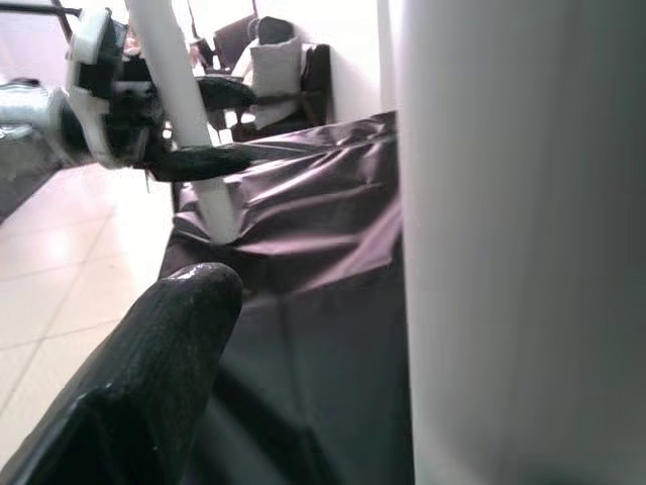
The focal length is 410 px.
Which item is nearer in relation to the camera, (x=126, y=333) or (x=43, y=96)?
(x=126, y=333)

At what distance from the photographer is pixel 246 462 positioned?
186 mm

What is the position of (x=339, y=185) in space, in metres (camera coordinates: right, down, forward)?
(0.022, -0.059, 0.482)

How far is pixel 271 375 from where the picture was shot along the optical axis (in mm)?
227

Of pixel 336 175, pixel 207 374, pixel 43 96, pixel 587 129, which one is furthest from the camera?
pixel 336 175

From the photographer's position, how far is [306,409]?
205 mm

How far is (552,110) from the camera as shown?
56mm

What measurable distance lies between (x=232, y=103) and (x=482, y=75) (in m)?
0.30

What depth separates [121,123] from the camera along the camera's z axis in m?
0.28

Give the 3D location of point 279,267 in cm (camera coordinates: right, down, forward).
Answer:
(-3.4, 2.5, 32.8)

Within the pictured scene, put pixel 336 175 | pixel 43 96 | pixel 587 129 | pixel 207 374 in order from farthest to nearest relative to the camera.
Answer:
pixel 336 175 → pixel 43 96 → pixel 207 374 → pixel 587 129

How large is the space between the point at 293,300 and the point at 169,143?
0.501ft

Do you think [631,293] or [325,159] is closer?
[631,293]

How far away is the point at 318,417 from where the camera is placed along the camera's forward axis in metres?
0.20

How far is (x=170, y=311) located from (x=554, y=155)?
6.8 cm

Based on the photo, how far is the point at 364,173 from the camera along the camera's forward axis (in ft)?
1.67

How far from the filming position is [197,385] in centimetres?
7.3

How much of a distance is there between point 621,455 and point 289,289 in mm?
251

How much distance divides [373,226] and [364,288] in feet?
0.33

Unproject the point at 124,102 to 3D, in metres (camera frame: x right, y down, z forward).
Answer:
(-0.135, -0.091, 0.281)

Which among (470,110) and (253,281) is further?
(253,281)

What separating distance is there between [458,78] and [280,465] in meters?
0.18

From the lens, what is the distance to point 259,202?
453 millimetres
